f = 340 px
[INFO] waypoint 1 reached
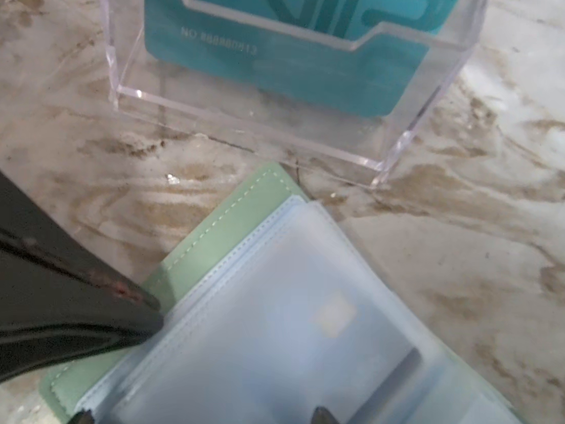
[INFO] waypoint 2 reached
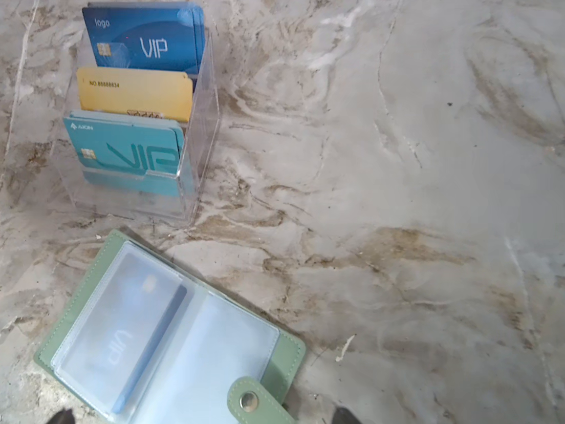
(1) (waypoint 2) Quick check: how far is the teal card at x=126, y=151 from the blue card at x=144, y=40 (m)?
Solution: That's roughly 0.076m.
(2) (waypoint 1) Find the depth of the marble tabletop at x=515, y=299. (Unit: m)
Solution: It's roughly 0.135m from the lens.
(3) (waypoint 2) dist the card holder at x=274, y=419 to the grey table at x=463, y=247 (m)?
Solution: Around 0.153m, point to point.
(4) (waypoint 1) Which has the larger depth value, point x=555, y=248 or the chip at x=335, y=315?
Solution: Point x=555, y=248 is the farther one.
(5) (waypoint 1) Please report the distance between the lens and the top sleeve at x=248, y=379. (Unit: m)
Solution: It's roughly 0.100m from the lens.
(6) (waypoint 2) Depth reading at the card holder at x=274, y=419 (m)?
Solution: Approximately 0.185m.
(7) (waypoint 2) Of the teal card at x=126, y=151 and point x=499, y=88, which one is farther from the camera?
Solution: I think point x=499, y=88.
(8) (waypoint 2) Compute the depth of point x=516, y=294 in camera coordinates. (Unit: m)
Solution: Estimated at 0.236m.
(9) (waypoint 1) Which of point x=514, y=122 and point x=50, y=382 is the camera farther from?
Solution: That would be point x=514, y=122.
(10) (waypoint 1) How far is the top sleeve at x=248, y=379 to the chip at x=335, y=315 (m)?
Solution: My estimate is 0.032m.
